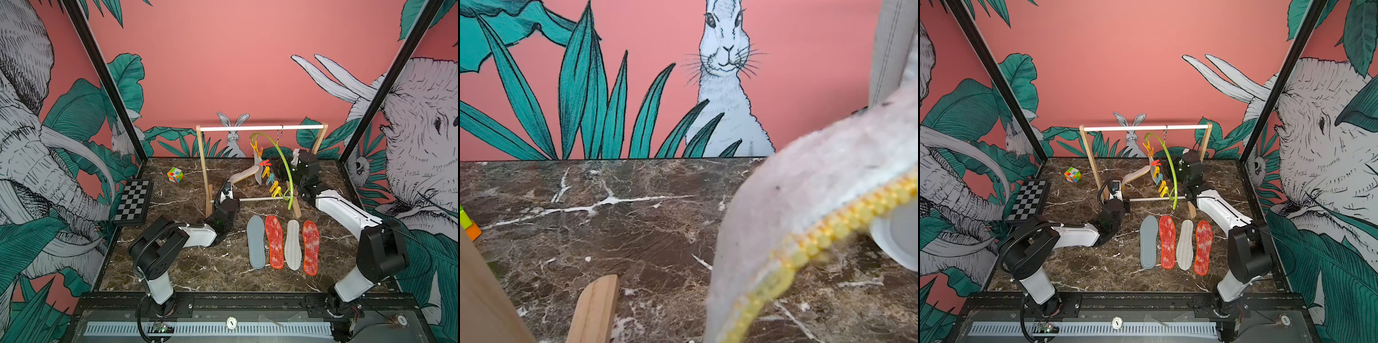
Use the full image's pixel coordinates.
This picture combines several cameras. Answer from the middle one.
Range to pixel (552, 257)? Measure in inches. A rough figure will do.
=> around 13in
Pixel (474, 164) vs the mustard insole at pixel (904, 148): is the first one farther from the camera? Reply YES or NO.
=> YES
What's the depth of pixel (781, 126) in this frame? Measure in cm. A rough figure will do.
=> around 45cm
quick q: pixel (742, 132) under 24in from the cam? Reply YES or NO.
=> YES
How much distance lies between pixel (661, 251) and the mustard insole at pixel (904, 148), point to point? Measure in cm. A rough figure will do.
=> around 28cm
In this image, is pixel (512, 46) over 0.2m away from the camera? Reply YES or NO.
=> YES
